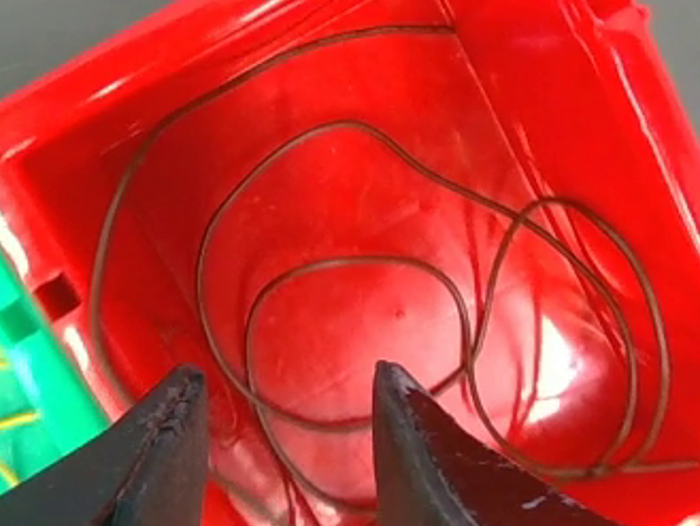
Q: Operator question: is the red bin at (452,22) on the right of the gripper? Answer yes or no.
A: Yes
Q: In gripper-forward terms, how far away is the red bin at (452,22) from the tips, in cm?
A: Around 10.9 cm
